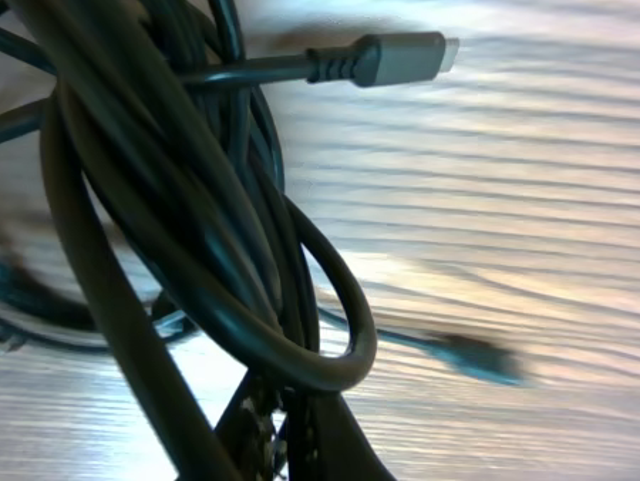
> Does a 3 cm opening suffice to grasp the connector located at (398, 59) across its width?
Yes
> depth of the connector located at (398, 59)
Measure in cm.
Approx. 12.6 cm
